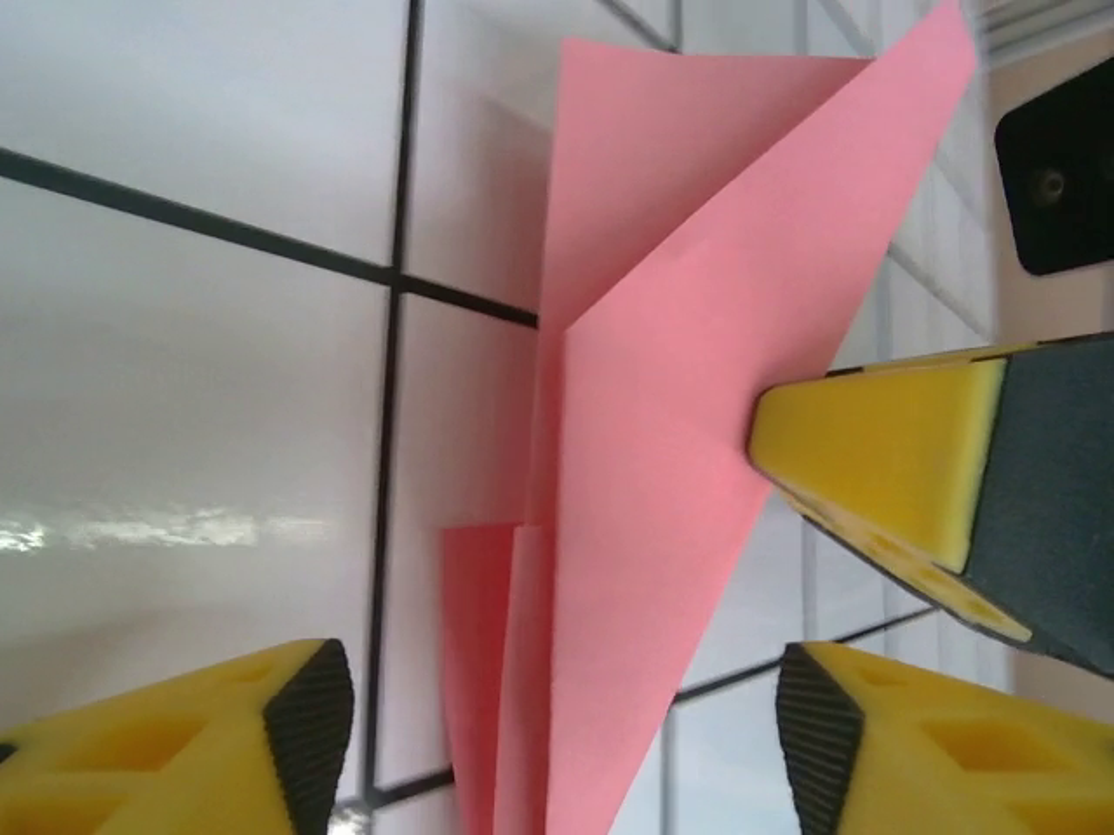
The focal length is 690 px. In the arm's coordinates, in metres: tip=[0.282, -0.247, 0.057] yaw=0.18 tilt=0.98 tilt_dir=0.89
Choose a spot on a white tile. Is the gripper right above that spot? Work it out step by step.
White tile: pixel (249, 112)
Going straight down, the gripper lands at: (357, 625)
Error right in the picture ≈ -0.025 m
Error up in the picture ≈ 0.089 m
Picture right, in the arm's axes = (cos(yaw), sin(yaw)) = (cos(0.18), sin(0.18)) = (0.984, 0.179)
Picture up, in the arm's axes = (-sin(yaw), cos(yaw)) = (-0.179, 0.984)
Move = error right · picture right + error up · picture up = -0.025 · (0.984, 0.179) + 0.089 · (-0.179, 0.984) = (-0.041, 0.083) m
New position = tip + move = (0.282, -0.247) + (-0.041, 0.083) = (0.241, -0.164) m
Length of the move = √((-0.041)² + 0.083²) = 0.093 m
Lined up (within 0.02 m)? 0.093 ≥ 0.02, so no
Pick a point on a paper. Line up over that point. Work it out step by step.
Paper: pixel (733, 192)
Going straight down, the gripper lands at: (357, 625)
Error right in the picture ≈ 0.037 m
Error up in the picture ≈ 0.078 m
Picture right, in the arm's axes = (cos(yaw), sin(yaw)) = (cos(0.18), sin(0.18)) = (0.984, 0.179)
Picture up, in the arm's axes = (-sin(yaw), cos(yaw)) = (-0.179, 0.984)
Move = error right · picture right + error up · picture up = 0.037 · (0.984, 0.179) + 0.078 · (-0.179, 0.984) = (0.022, 0.083) m
New position = tip + move = (0.282, -0.247) + (0.022, 0.083) = (0.304, -0.164) m
Length of the move = √(0.022² + 0.083²) = 0.086 m
Already lined up (within 0.02 m)? 0.086 ≥ 0.02, so no
